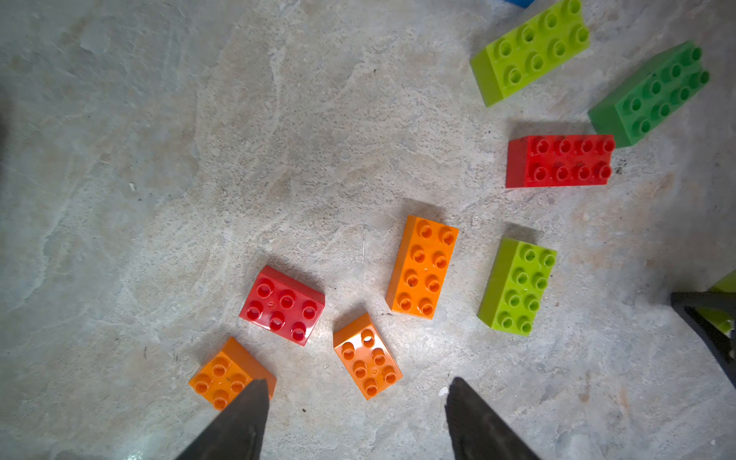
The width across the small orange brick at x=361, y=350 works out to 31 millimetres.
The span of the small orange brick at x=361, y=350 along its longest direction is 50 millimetres.
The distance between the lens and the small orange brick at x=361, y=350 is 177 millimetres.
